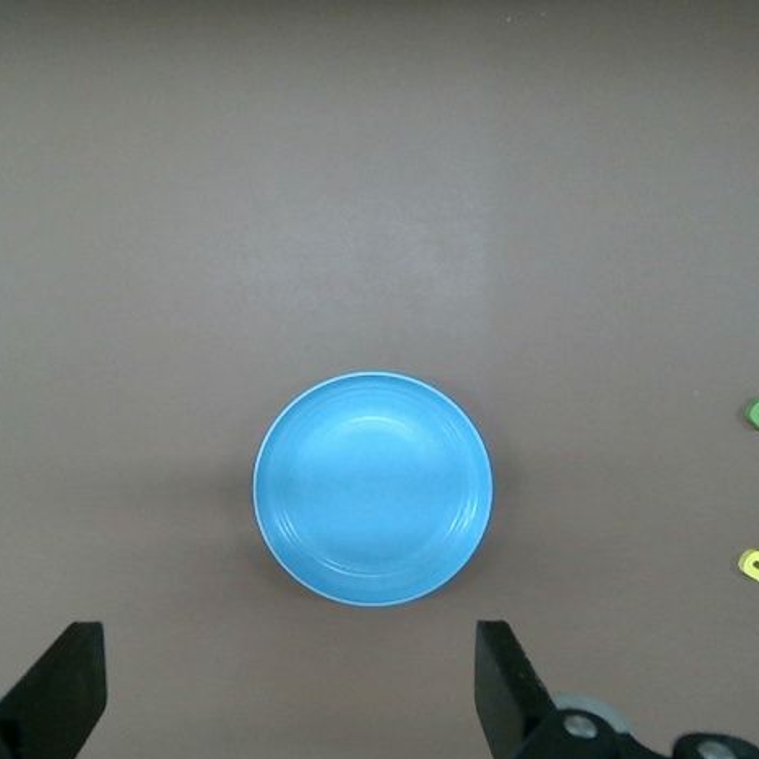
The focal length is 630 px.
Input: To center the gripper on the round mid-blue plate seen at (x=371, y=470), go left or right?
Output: right
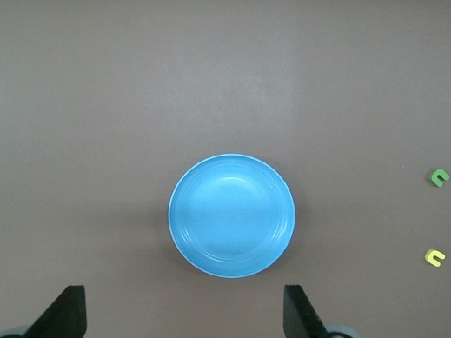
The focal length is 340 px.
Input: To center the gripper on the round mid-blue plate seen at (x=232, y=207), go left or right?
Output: right
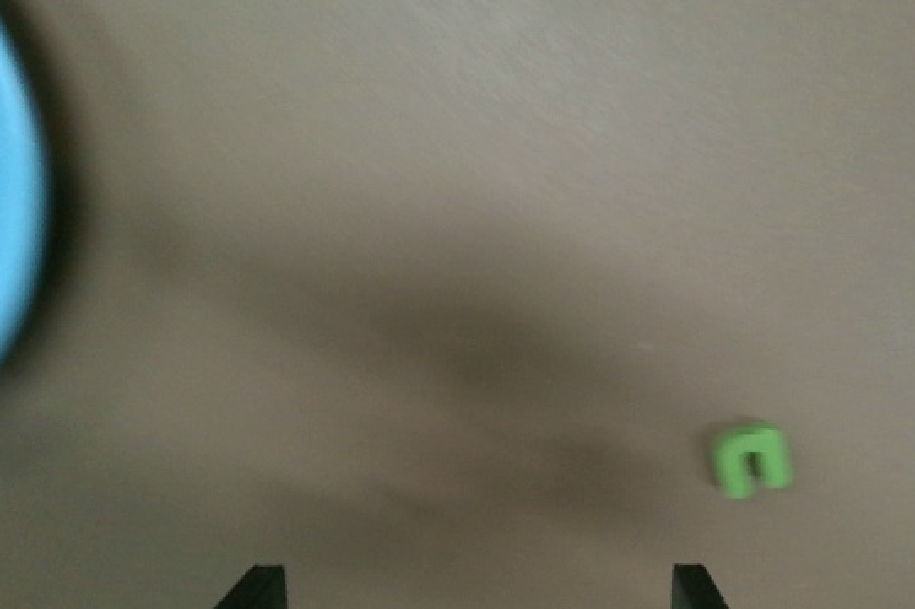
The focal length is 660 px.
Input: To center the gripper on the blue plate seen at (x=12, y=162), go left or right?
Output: left
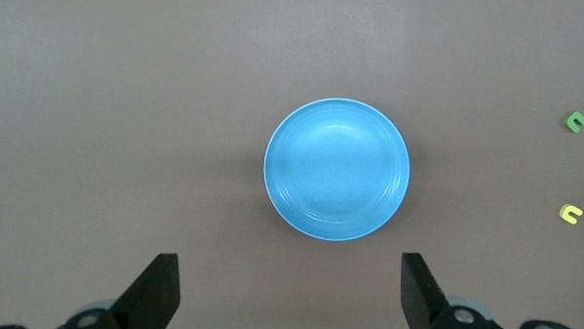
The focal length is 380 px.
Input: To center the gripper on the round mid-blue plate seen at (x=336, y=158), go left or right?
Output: right
